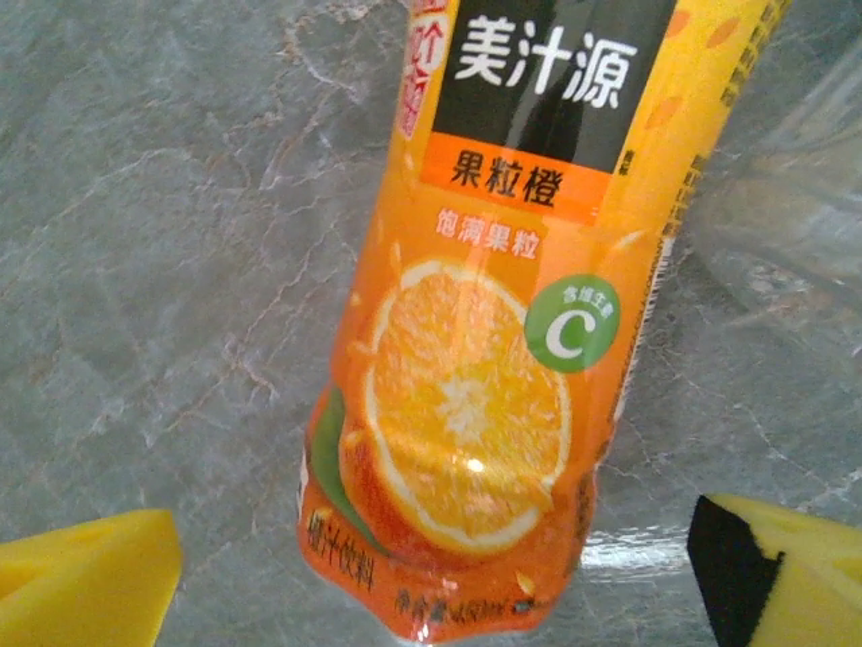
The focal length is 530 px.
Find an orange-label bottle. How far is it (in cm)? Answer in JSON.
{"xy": [555, 134], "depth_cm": 7.4}
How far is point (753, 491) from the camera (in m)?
0.138
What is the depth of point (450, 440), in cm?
8.6
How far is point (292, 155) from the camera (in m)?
0.142
